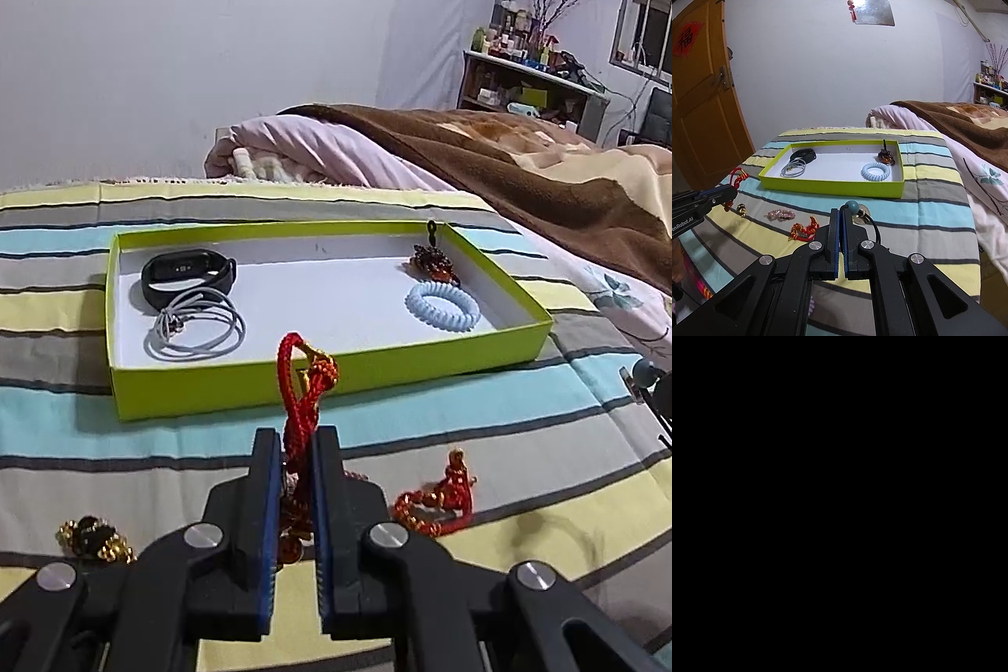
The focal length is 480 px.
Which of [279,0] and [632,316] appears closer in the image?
[632,316]

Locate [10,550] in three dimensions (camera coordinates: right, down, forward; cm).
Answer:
(-13.3, 9.3, 15.2)

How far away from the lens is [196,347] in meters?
0.268

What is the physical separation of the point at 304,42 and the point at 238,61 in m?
0.286

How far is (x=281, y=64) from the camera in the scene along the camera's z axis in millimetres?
1433

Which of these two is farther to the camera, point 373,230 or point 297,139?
point 297,139

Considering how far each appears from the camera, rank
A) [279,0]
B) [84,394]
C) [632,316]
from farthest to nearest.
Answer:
1. [279,0]
2. [632,316]
3. [84,394]

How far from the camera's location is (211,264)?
33.1 centimetres

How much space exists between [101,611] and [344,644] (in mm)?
132

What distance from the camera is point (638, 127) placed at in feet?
6.646

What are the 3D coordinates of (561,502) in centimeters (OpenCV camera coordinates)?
(12.3, 9.0, 22.8)

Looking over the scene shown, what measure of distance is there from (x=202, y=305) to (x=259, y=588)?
0.803 ft

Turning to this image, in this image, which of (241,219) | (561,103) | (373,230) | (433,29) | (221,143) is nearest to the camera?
(373,230)

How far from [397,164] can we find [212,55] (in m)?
0.936

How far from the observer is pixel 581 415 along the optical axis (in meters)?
0.285

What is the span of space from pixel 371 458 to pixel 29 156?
1.246 m

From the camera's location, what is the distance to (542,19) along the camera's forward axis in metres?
2.093

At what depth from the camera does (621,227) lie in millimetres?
707

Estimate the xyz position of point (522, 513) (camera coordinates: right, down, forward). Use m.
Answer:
(0.096, 0.090, 0.220)

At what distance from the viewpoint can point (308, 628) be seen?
0.526ft

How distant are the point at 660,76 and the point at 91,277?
9.165 ft

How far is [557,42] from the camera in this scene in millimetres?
2113

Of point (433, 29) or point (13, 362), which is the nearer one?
point (13, 362)
